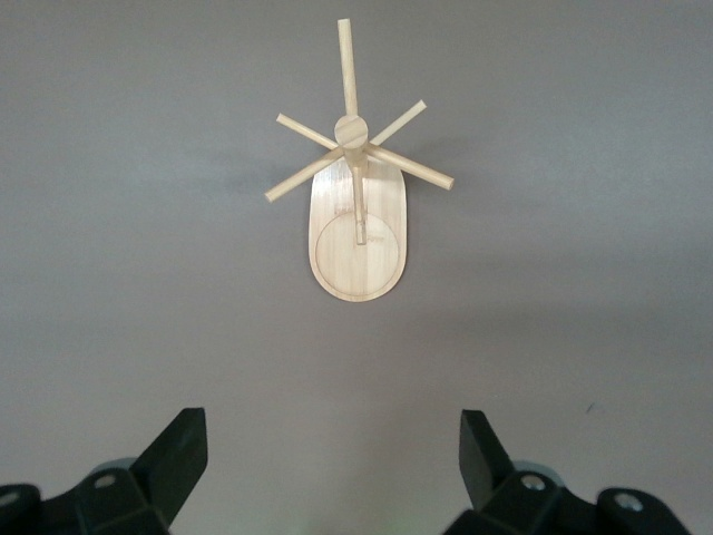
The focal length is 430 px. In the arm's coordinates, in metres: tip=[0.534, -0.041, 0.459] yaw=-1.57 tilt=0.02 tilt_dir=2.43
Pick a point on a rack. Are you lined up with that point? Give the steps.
Rack: at (357, 212)
Where the gripper would land: (358, 282)
Error right in the picture ≈ 0.004 m
Error up in the picture ≈ 0.093 m
Picture right, in the arm's axes = (cos(yaw), sin(yaw)) = (cos(-1.57), sin(-1.57)) = (0.001, -1.000)
Picture up, in the arm's axes = (-sin(yaw), cos(yaw)) = (1.000, 0.001)
Move = error right × picture right + error up × picture up = 0.004 × (0.001, -1.000) + 0.093 × (1.000, 0.001) = (0.093, -0.004) m
New position = tip + move = (0.534, -0.041) + (0.093, -0.004) = (0.627, -0.045) m
Distance to move = √(0.093² + (-0.004)²) = 0.093 m
Lined up (within 0.02 m)? 0.093 ≥ 0.02, so no
